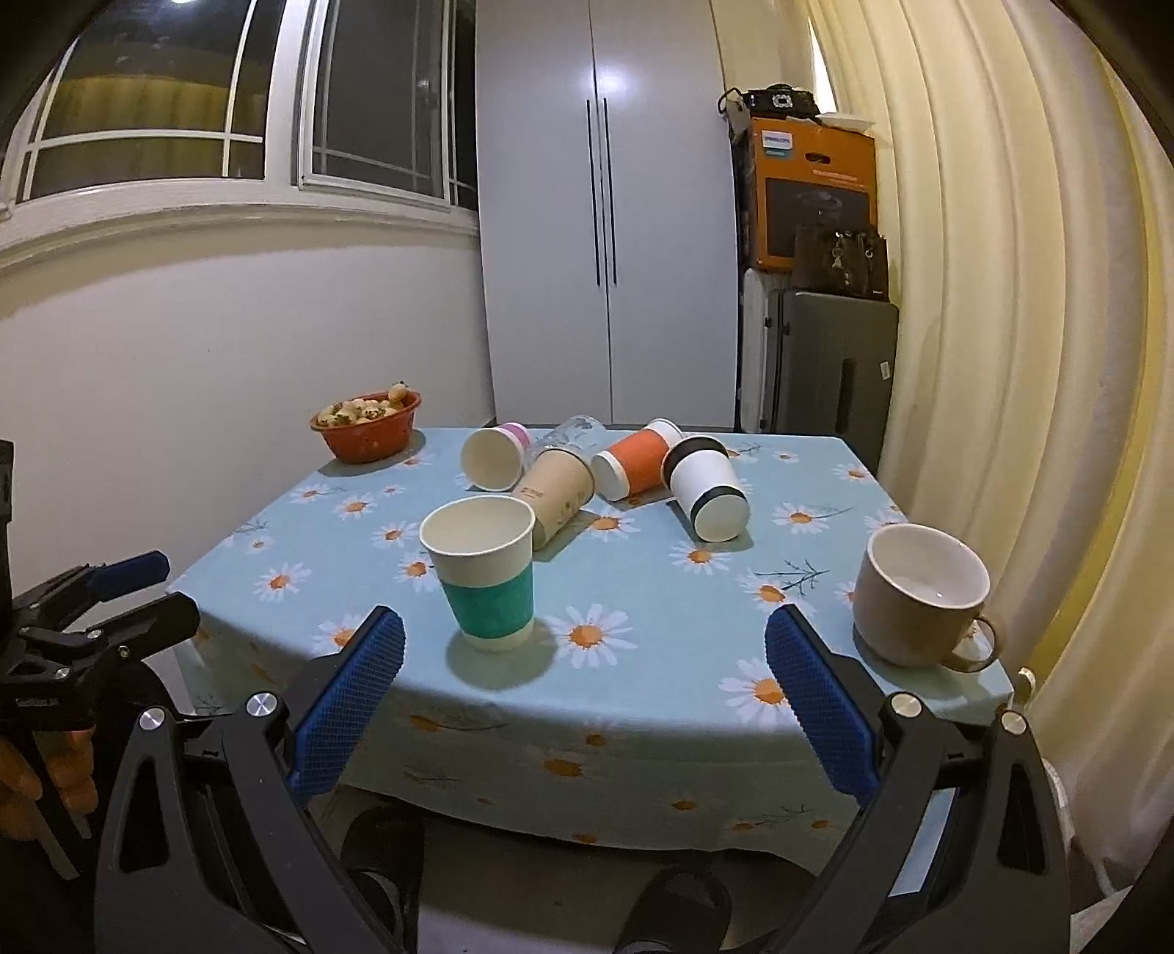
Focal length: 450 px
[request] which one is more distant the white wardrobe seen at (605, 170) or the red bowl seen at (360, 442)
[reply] the white wardrobe
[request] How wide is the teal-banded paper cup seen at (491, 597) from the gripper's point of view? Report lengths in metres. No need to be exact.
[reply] 0.06 metres
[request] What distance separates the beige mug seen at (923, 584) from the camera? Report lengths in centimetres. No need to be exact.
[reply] 26 centimetres
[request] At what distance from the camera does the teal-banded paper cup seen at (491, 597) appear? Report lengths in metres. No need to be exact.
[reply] 0.27 metres
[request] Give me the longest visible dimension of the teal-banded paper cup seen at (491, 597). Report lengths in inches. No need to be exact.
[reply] 4 inches
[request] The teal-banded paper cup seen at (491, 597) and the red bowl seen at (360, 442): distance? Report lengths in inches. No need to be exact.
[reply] 17 inches
